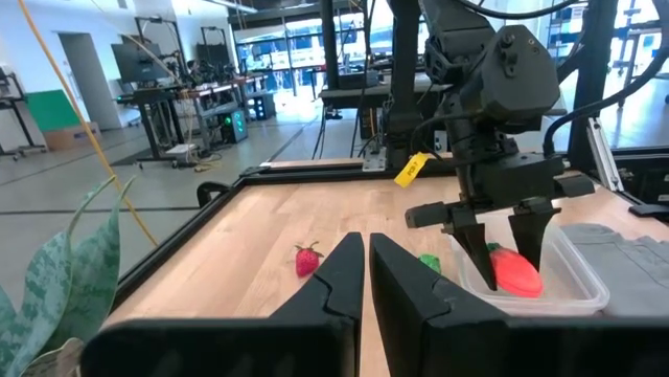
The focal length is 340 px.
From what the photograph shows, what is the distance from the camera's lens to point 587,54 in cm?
60.3

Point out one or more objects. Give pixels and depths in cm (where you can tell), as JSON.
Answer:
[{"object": "tub", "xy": [570, 288], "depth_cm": 36.2}, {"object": "green pod", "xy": [429, 261]}]

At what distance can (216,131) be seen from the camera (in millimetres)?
4600

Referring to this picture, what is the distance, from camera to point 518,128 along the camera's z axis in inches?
11.87

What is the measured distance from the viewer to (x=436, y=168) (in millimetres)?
732

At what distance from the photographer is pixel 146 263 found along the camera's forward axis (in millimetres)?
490

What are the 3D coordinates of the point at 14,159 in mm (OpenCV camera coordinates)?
(-4783, -474, 4960)

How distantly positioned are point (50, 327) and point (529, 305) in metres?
0.344

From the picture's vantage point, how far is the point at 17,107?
184.62 inches

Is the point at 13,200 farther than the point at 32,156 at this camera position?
No

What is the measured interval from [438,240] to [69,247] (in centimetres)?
44.0

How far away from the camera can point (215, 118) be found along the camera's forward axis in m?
4.566

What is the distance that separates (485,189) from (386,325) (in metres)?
0.274

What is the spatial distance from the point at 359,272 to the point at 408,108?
0.629m

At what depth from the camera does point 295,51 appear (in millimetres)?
4808

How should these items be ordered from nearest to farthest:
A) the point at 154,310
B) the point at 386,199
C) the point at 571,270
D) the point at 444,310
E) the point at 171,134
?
1. the point at 444,310
2. the point at 571,270
3. the point at 154,310
4. the point at 386,199
5. the point at 171,134

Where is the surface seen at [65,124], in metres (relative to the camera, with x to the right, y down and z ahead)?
(-4.046, -1.006, 4.981)

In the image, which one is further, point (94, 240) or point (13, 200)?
point (13, 200)
